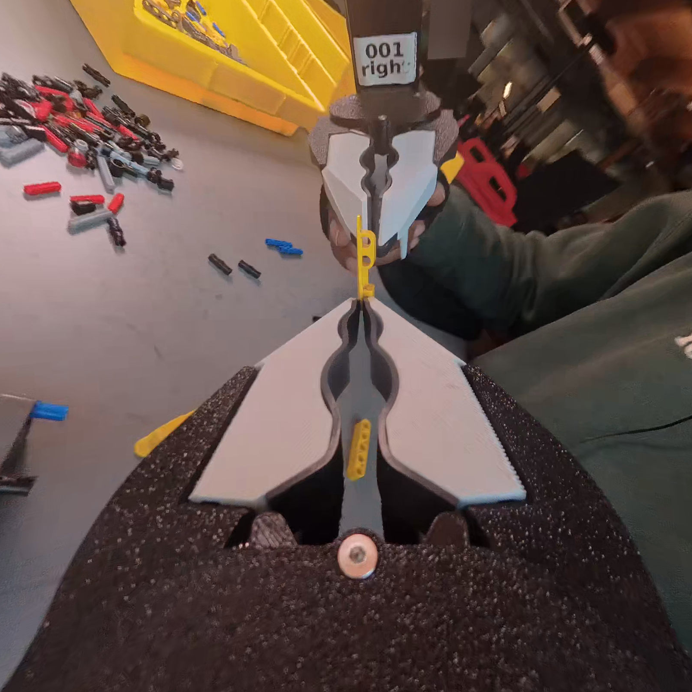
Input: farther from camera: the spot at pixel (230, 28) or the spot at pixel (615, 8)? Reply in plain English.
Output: Between the spot at pixel (615, 8) and the spot at pixel (230, 28), the one that lies farther from the camera is the spot at pixel (615, 8).
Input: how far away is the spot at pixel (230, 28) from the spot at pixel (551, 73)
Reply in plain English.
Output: In the real scene, the spot at pixel (551, 73) and the spot at pixel (230, 28) are separated by 549.2 cm, point to point.
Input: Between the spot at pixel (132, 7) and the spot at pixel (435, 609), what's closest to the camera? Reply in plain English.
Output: Of the spot at pixel (132, 7) and the spot at pixel (435, 609), the one in front from the camera's view is the spot at pixel (435, 609).
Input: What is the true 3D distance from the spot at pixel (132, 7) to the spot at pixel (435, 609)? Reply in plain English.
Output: Measured in 3D, the distance from the spot at pixel (132, 7) to the spot at pixel (435, 609) is 34.6 cm.
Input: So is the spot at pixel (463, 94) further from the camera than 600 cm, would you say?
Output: no
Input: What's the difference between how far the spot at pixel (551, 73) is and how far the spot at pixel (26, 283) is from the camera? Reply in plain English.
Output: Subtracting the depth of the spot at pixel (26, 283) from that of the spot at pixel (551, 73) gives 393.8 cm.
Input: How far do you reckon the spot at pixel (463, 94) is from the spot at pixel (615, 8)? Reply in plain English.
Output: The Euclidean distance from the spot at pixel (463, 94) to the spot at pixel (615, 8) measures 209.0 cm.
